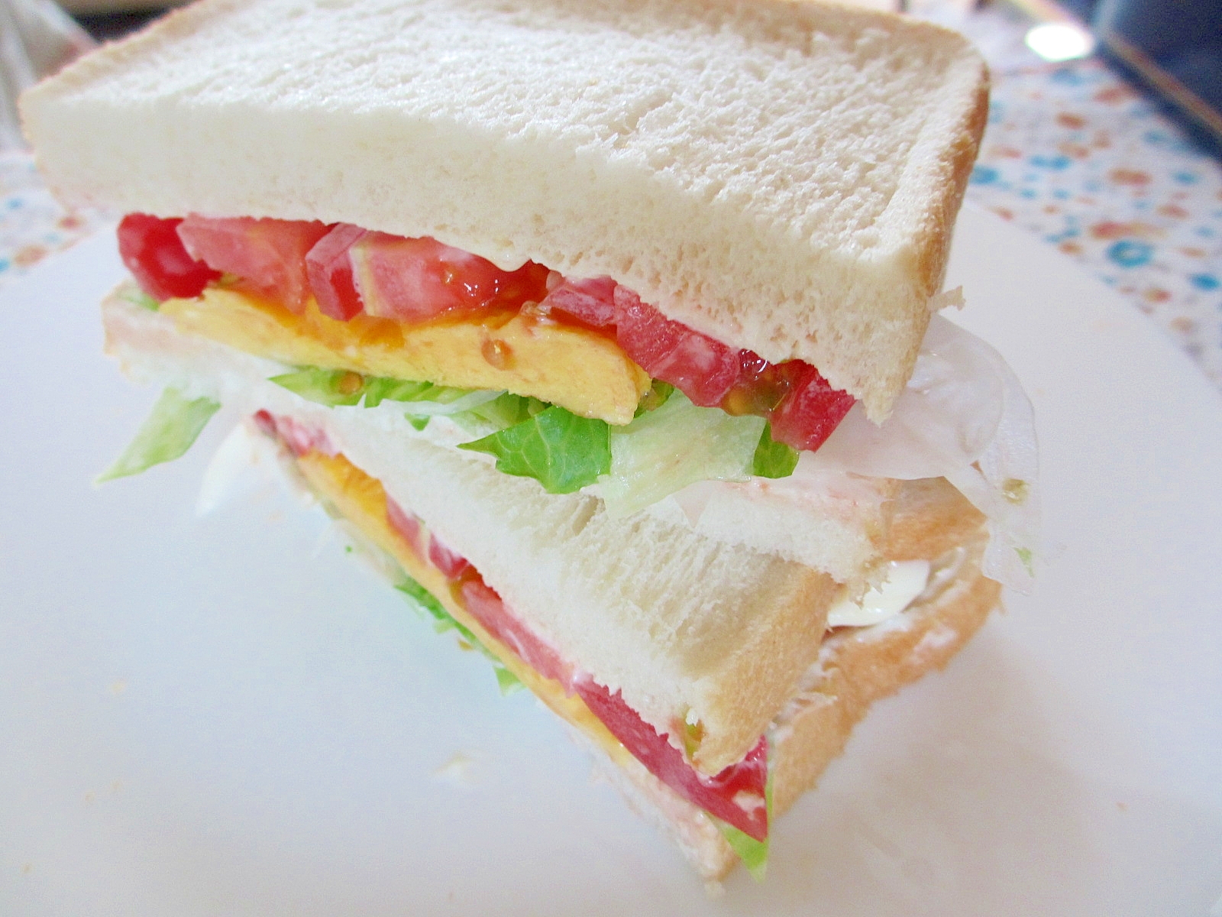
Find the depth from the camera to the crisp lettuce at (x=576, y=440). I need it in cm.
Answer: 17.5 cm.
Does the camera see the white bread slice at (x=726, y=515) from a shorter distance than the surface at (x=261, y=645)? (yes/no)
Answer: Yes.
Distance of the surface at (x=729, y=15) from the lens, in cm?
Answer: 20.2 cm.
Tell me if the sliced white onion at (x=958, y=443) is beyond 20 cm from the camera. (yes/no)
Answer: No.
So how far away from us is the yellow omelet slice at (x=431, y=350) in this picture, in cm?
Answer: 18.2 cm.
